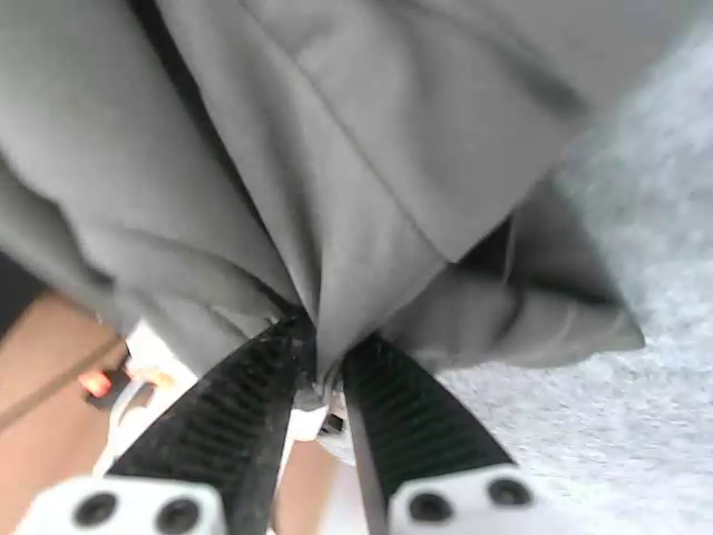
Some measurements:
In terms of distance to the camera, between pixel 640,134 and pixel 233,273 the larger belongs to pixel 233,273.
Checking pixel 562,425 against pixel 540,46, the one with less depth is pixel 540,46.
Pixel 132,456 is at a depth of 8.5 centimetres.
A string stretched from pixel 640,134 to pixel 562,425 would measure 14.8 centimetres.
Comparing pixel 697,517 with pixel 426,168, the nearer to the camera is pixel 426,168.
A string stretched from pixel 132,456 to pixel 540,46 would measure 10.1 centimetres.
